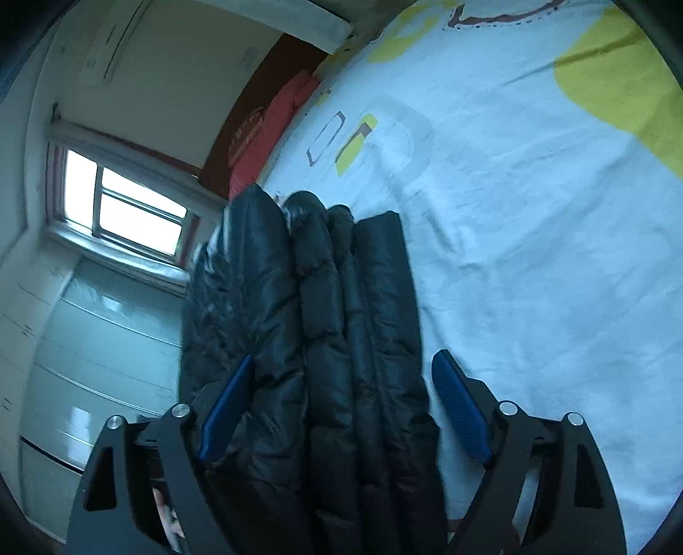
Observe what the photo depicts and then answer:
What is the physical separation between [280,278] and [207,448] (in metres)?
0.088

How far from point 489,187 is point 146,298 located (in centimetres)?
307.7

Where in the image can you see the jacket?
(342, 342)

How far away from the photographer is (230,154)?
4.446 ft

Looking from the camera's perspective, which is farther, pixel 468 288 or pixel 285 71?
pixel 285 71

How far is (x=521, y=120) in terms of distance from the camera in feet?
0.342

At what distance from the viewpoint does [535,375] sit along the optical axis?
7.7 centimetres

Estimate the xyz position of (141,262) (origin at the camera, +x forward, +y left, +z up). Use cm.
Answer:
(209.8, 208.0, 25.2)

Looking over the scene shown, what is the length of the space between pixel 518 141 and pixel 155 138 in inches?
91.96

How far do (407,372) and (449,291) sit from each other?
0.045 metres

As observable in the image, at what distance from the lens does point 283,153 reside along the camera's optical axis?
0.824 meters

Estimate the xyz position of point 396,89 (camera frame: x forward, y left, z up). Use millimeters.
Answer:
(256, -64, 246)

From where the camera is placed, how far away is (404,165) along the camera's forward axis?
192mm

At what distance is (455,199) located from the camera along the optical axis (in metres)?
0.139

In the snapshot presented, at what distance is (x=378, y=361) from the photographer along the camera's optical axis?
0.119 metres

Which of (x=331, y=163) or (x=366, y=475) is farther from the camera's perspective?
(x=331, y=163)

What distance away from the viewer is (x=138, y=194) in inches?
70.84

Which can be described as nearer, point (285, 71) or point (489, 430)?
point (489, 430)
